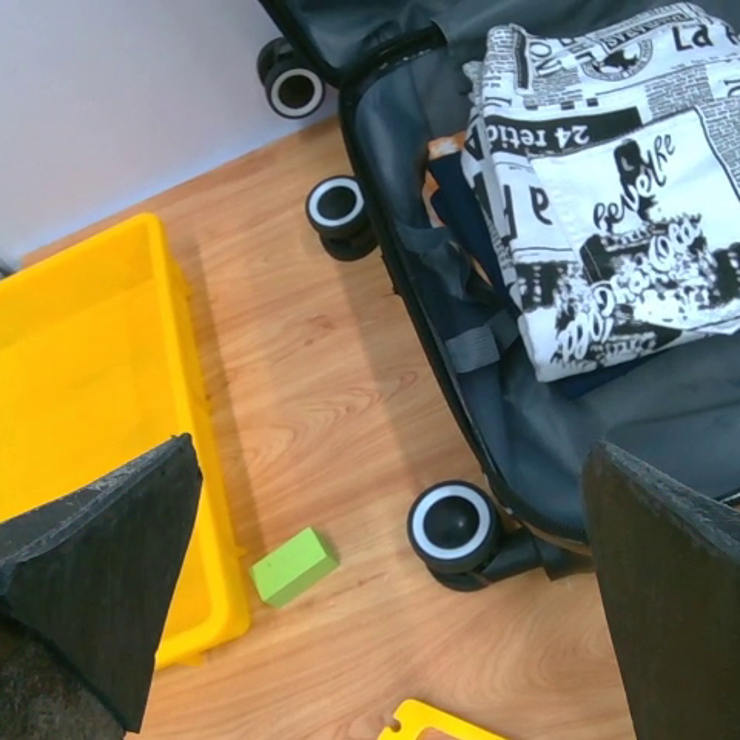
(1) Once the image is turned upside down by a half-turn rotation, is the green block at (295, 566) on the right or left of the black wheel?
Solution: right
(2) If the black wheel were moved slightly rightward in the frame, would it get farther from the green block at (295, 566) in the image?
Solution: yes
